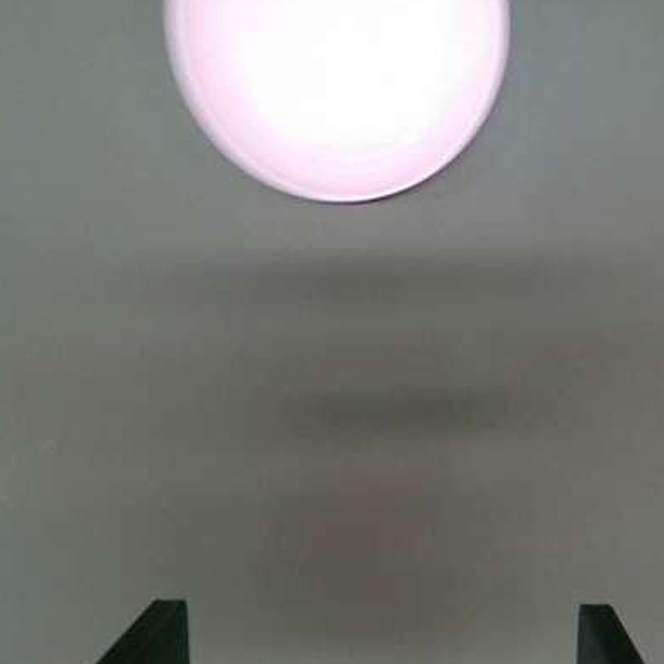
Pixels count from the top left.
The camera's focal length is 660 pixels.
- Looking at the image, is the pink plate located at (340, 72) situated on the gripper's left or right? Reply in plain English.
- To line up with the pink plate located at (340, 72), the gripper must shift left.
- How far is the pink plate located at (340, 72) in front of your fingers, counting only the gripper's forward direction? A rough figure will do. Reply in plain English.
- The forward offset of the pink plate located at (340, 72) from the gripper's fingertips along the gripper's pointing direction is 27 cm.
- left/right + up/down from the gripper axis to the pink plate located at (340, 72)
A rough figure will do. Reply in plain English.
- The in-plane displacement from the gripper axis to the pink plate located at (340, 72) amounts to 4 cm left and 22 cm up.
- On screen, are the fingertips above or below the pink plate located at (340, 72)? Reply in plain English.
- The fingertips appear below the pink plate located at (340, 72) in the photo.
